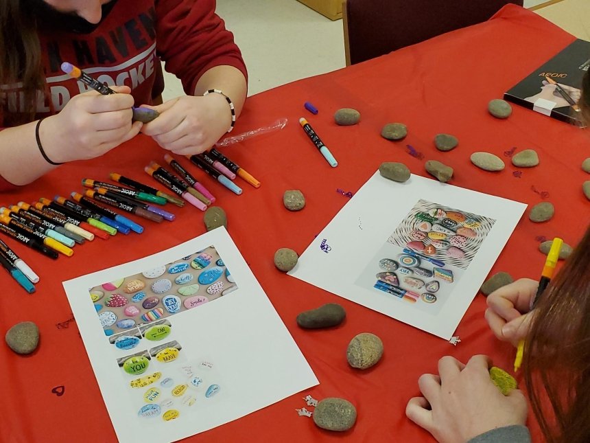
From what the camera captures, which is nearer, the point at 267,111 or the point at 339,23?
the point at 267,111

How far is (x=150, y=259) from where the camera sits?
87 cm

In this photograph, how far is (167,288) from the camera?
82 centimetres

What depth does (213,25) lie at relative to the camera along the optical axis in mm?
1181

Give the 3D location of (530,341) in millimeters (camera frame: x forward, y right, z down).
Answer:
(600, 249, 127)

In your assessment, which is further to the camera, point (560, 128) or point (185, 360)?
point (560, 128)

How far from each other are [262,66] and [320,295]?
6.48ft

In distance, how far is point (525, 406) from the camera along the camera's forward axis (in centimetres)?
65

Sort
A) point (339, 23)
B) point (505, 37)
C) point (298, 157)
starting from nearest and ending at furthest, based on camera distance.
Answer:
point (298, 157), point (505, 37), point (339, 23)

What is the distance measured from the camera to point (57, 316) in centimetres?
79

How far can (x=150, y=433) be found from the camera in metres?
0.65

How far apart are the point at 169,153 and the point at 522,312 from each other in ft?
2.16

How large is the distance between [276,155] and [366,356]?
18.3 inches

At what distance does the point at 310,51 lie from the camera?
8.82ft

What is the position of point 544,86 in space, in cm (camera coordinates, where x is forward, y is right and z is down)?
(117, 51, -28)

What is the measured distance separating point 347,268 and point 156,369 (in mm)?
306

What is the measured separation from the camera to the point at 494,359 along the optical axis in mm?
726

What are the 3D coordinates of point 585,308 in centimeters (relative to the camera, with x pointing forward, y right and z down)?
(54, 28, 8)

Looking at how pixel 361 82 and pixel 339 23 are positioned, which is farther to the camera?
pixel 339 23

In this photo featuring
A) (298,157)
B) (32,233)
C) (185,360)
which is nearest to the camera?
(185,360)

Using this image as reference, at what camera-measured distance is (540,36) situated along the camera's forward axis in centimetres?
134

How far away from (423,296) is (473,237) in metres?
0.15

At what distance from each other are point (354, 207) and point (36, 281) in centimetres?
50
